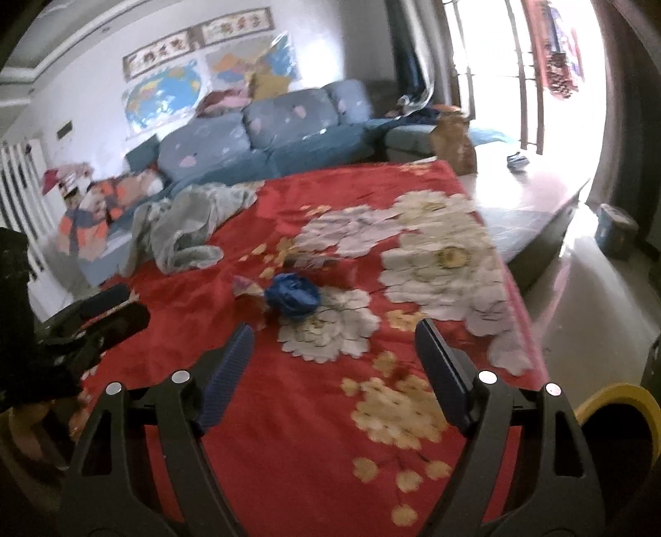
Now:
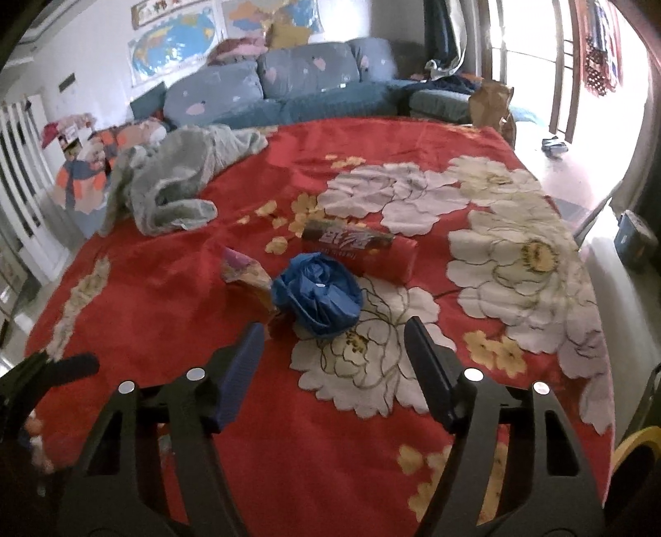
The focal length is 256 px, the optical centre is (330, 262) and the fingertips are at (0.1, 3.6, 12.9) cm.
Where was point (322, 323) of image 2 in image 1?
[294, 308]
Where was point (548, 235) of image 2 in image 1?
[464, 241]
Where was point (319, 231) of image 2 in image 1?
[293, 260]
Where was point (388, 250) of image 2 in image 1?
[335, 267]
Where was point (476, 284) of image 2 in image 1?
[400, 283]
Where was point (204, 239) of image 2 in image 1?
[217, 272]
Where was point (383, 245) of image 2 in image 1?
[331, 264]
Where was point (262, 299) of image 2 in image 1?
[258, 303]
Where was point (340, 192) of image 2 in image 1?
[310, 234]
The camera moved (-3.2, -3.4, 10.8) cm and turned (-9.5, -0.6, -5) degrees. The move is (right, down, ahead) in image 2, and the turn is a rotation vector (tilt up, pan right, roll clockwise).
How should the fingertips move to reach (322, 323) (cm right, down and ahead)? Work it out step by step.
Match in image 1: (294, 308)
Lens distortion: small
With the camera's turn undone = (294, 308) rotated by (9.5, 0.6, 5) degrees = (295, 262)
Shift in y = 262 - 323 = -61 px
Pixels from centre = 262 - 262 = 0 px
Depth = (focal length × move down - pixels from centre × move ahead) / shift = (256 × (-3.4) - 0 × 10.8) / (-61) = (-870.4 - 0) / (-61) = -870.4 / (-61) = 14.3 cm
Right of the camera = (x - centre x) × depth / focal length = (322 - 330) × 14.3 / 256 = -0.4 cm
Down from the camera = (y - centre y) × depth / focal length = (323 - 262) × 14.3 / 256 = 3.4 cm
From the fingertips = (right, down, depth) - fingertips = (-0.4, 3.4, 14.3) - (0.1, 3.6, 12.9) = (-0.5, -0.2, 1.4) cm
Would closing now pinch that exact spot? maybe
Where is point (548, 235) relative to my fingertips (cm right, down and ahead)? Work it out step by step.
Match in image 1: (464, 241)
Lens distortion: too large to triangulate
Depth by eye ≈ 18.2 cm
Right of the camera ≈ 21.4 cm
Down from the camera ≈ -2.7 cm
From the fingertips = (right, down, depth) - fingertips = (21.4, -2.7, 18.2) - (0.1, 3.6, 12.9) = (21.3, -6.3, 5.3) cm
Would closing now pinch that exact spot? no
